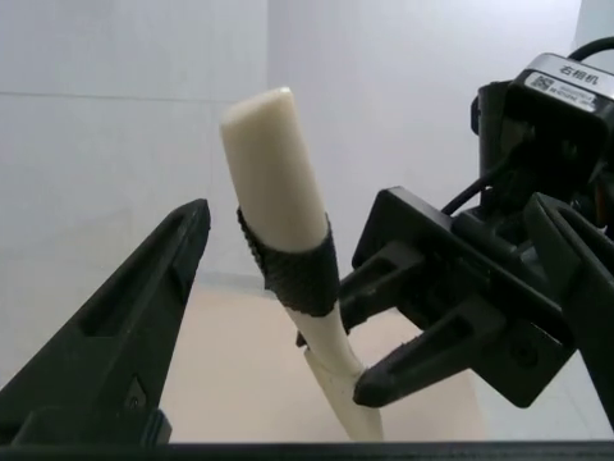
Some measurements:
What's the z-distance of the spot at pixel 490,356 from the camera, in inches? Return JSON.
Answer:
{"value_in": 7.2}
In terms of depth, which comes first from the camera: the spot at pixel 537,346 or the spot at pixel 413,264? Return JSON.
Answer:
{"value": "spot at pixel 537,346"}
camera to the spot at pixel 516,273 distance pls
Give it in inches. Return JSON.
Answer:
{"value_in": 7.0}
